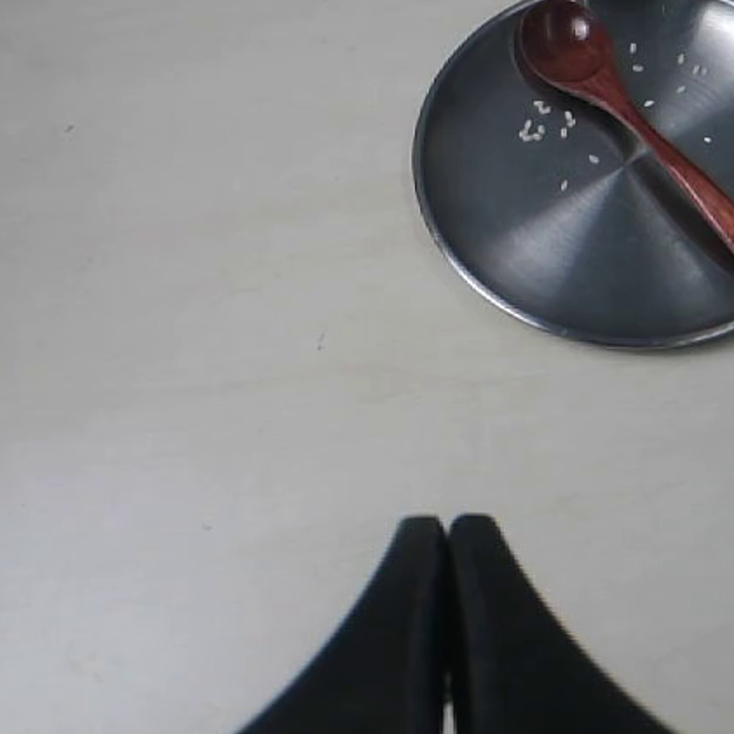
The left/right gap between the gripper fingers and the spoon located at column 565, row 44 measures 6.3cm right.
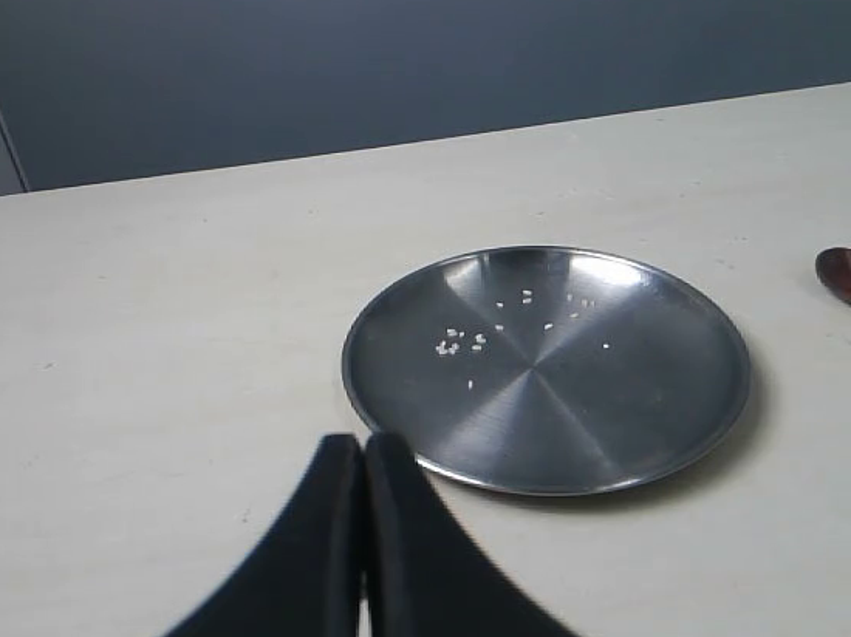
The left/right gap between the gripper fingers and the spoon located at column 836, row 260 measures 27.4cm right.
